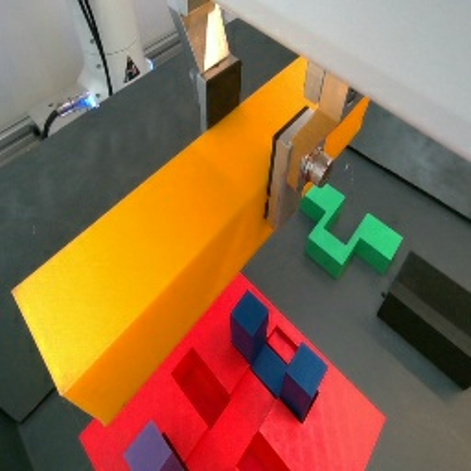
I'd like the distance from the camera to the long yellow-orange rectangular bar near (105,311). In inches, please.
The camera is 4.2 inches from the long yellow-orange rectangular bar near (105,311).

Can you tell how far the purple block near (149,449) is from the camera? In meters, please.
Estimated at 0.243 meters.

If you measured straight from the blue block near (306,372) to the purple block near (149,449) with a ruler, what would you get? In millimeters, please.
That's roughly 149 millimeters.

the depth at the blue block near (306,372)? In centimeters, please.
The depth is 27.1 centimeters.

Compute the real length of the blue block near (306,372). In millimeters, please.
I make the blue block near (306,372) about 58 millimeters.

